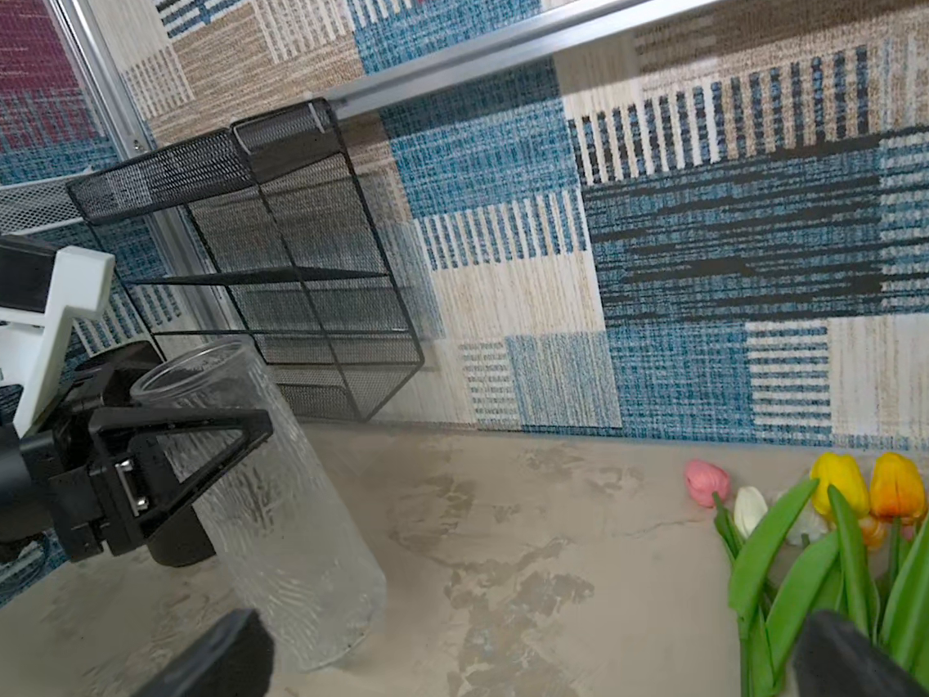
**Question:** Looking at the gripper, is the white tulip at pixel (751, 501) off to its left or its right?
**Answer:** Right.

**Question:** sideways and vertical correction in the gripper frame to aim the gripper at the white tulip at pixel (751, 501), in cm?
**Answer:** Right: 16.7 cm, down: 20.3 cm.

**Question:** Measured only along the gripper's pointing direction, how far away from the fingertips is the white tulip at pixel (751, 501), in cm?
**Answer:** 25.3 cm.

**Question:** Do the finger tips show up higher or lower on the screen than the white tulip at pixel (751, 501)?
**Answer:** Lower.

